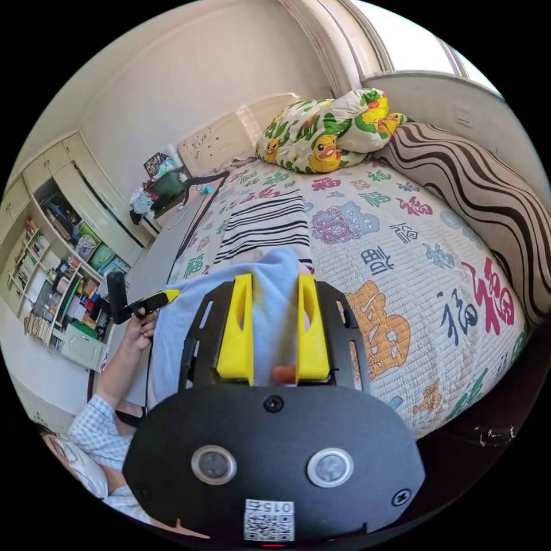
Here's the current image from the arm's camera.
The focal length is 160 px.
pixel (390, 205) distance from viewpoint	42 centimetres
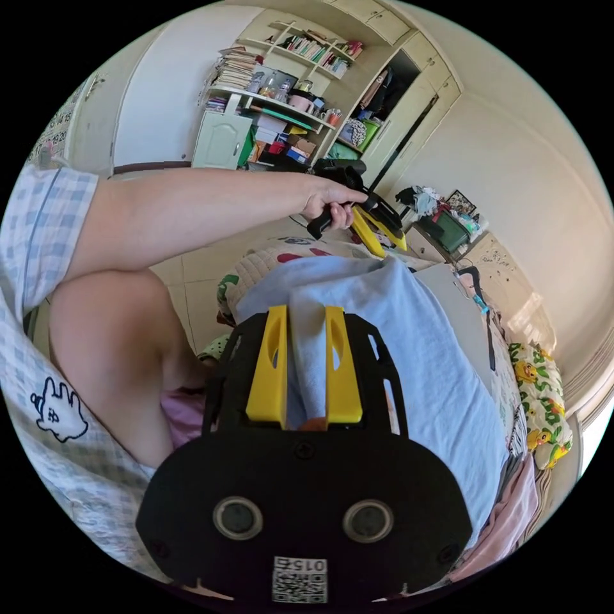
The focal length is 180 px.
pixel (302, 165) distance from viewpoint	152 centimetres
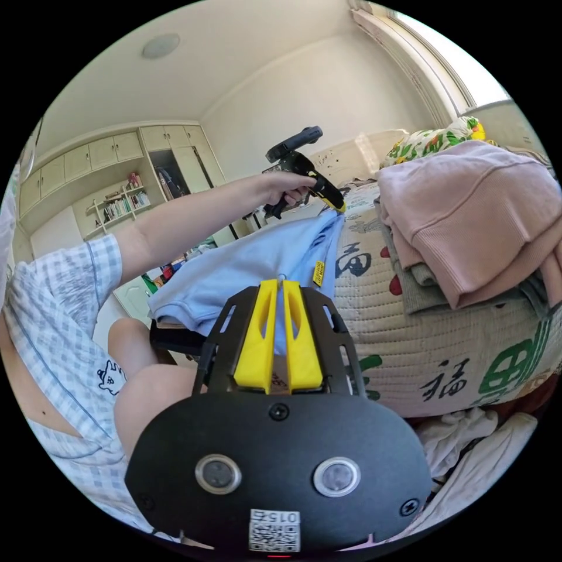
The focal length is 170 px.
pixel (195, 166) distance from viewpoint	227 centimetres
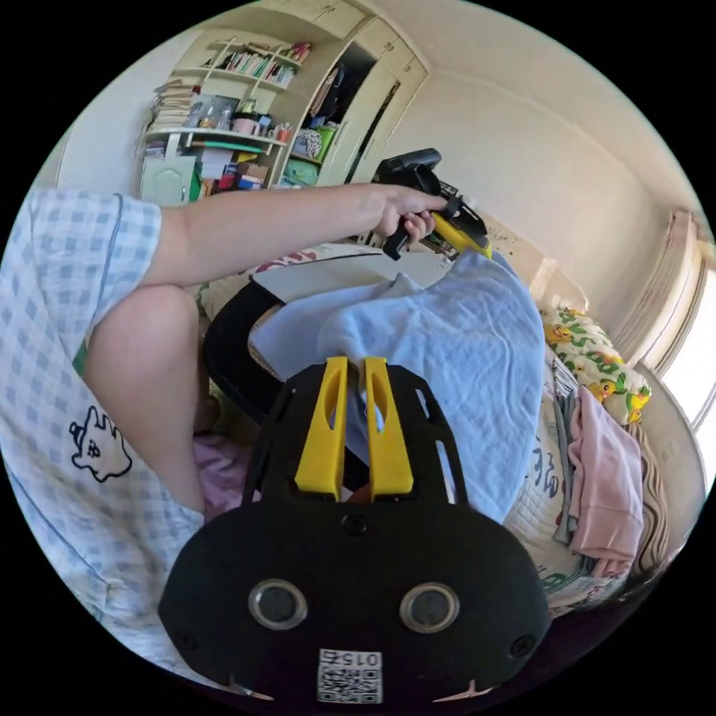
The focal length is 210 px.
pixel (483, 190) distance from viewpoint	167 centimetres
